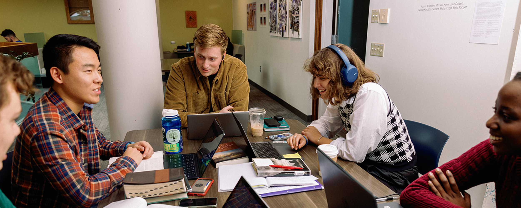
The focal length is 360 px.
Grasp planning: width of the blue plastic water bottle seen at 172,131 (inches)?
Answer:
3.2 in.
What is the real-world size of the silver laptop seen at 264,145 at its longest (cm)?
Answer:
31.5 cm.
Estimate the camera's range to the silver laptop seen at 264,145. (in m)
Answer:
1.774 m.
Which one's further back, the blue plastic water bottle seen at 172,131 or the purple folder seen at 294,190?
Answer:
The blue plastic water bottle.
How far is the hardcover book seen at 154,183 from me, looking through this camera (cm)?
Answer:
127.8 cm.
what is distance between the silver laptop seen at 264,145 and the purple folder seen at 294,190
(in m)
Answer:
0.430 m.
